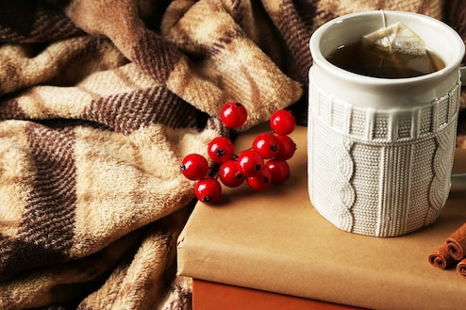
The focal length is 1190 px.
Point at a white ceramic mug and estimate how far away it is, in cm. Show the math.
Position in the image: (394, 129)
Opposite edges: (351, 231), (441, 22)
Size in the image = √((441 − 351)² + (231 − 22)²) = 228 px
Real size ≈ 12.4 cm
Depth = focal length × real size / size in the image = 1190 × 12.4 / 228 = 64.7 cm
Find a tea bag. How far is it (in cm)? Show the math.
Position in the image: (399, 51)
Opposite edges: (363, 36), (439, 68)
Size in the image = √((439 − 363)² + (68 − 36)²) = 82 px
Real size ≈ 4.6 cm
Depth = focal length × real size / size in the image = 1190 × 4.6 / 82 = 66.8 cm
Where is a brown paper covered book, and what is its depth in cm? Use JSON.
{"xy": [379, 263], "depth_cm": 65.8}
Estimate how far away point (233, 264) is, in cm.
66.8
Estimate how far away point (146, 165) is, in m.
0.749
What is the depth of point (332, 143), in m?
0.651
